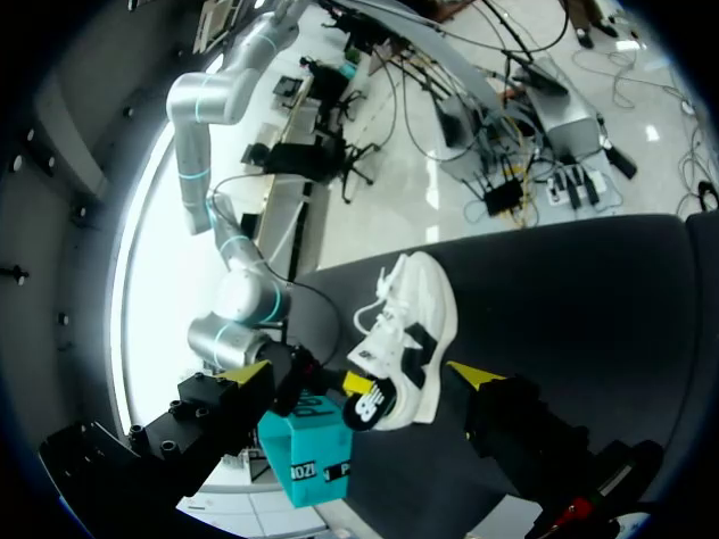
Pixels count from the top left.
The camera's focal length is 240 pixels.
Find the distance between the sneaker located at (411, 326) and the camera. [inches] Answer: 13.0
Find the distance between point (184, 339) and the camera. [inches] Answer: 93.0
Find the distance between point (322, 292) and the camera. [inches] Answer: 30.0
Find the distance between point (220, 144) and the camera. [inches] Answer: 108.1
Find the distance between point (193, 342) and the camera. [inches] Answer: 15.1
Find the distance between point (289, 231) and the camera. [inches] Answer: 129.7
